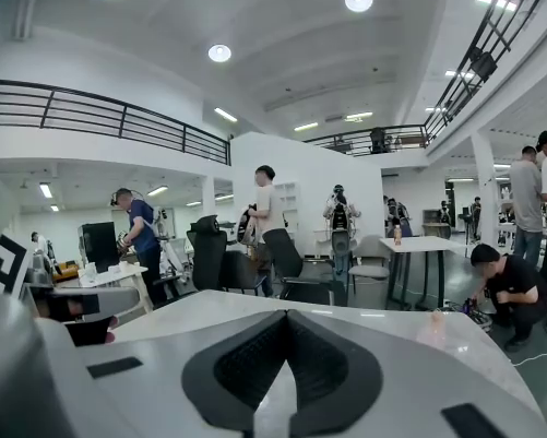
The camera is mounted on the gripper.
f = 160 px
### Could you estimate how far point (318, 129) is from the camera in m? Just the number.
6.98

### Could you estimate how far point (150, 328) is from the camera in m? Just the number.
0.45

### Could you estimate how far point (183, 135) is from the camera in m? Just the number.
3.81

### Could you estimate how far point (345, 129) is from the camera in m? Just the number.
6.41

